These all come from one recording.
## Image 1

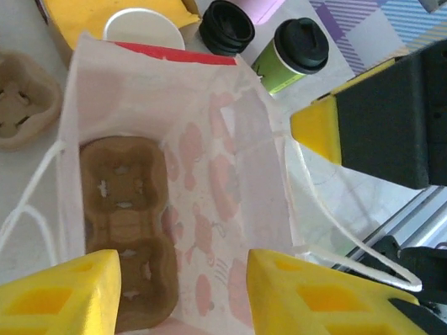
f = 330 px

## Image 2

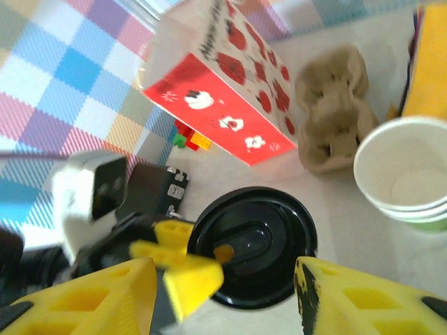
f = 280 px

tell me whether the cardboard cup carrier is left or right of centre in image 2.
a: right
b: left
a
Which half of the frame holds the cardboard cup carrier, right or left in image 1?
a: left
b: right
a
